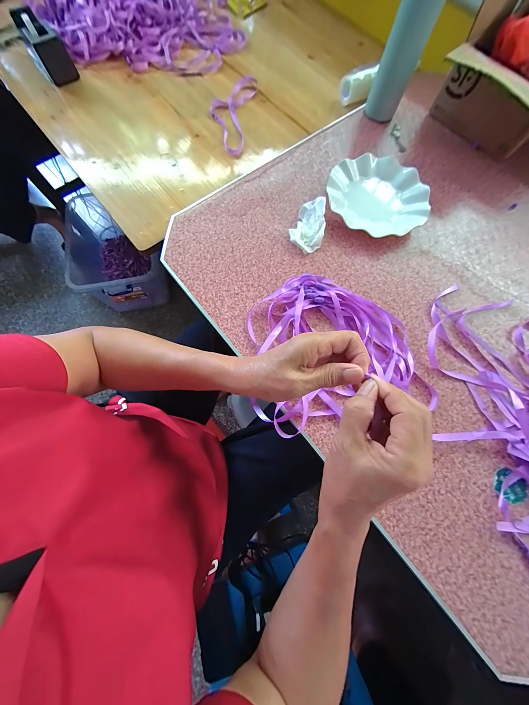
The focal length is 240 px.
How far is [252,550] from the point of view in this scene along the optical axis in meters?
0.616

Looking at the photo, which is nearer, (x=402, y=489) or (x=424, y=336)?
(x=402, y=489)

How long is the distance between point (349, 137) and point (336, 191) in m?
0.178

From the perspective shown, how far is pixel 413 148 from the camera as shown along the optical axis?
0.509m

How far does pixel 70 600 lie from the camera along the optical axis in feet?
0.489

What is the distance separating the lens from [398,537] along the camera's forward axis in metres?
0.316

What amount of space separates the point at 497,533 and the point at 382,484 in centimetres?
29.5

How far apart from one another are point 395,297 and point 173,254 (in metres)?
0.390

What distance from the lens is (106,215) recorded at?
1.158m

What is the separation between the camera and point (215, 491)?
1.266ft

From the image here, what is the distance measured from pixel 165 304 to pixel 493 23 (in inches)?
50.43

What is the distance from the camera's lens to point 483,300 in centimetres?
41.3

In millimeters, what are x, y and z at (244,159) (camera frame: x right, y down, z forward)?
(-49, -478, 599)

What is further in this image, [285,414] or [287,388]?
[285,414]

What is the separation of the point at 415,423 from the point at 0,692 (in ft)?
0.857

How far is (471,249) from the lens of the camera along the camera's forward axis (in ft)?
1.456

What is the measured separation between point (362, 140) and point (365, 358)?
21.47 inches

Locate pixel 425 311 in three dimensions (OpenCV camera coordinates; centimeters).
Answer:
(27.1, -6.9, 40.7)

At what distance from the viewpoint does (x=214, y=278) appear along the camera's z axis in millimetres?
413

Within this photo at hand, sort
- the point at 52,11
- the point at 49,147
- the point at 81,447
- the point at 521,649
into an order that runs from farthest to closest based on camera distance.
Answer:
1. the point at 49,147
2. the point at 52,11
3. the point at 521,649
4. the point at 81,447

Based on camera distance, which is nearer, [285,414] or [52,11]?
[285,414]

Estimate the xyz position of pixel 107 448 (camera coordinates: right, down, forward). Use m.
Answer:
(-0.142, 0.088, 0.220)

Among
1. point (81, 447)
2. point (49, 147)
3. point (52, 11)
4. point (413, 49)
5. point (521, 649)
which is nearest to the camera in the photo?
point (81, 447)
